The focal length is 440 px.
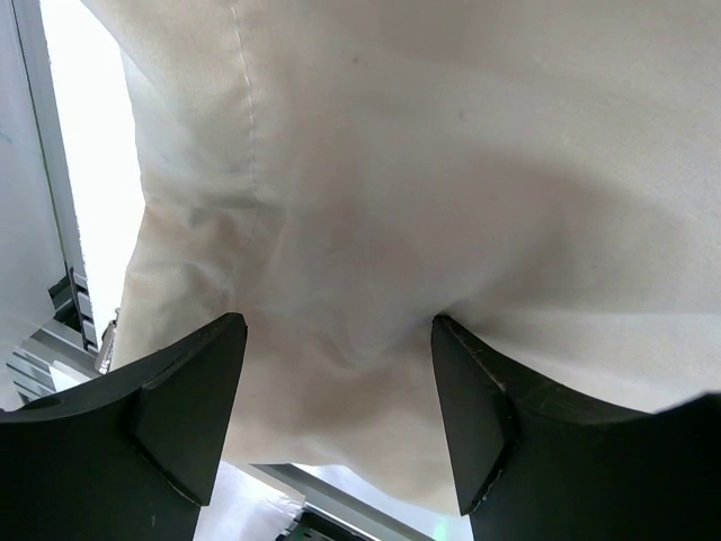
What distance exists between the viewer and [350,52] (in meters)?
0.106

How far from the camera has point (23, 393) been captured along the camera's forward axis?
33.0cm

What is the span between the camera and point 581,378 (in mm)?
133

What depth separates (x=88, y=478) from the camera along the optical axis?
6.5cm

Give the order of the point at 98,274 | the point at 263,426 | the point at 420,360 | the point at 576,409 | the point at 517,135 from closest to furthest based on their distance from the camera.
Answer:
the point at 576,409 → the point at 517,135 → the point at 420,360 → the point at 263,426 → the point at 98,274

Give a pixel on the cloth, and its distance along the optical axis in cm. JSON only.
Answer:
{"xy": [451, 169], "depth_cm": 11.4}

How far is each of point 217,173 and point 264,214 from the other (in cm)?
1.8

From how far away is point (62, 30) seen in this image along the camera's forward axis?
0.424 feet

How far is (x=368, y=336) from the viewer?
0.152 m

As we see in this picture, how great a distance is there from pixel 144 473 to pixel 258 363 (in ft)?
0.289

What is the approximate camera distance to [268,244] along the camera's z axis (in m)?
0.144

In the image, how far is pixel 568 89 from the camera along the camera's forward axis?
94 mm

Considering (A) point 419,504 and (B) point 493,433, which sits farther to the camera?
(A) point 419,504

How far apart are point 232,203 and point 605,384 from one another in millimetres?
127

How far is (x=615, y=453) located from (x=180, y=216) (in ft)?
0.447

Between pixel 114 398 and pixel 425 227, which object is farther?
pixel 425 227

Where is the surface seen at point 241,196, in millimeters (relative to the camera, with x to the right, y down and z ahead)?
(-34, -24, 137)

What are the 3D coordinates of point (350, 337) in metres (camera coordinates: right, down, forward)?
(0.000, 0.022, 0.154)
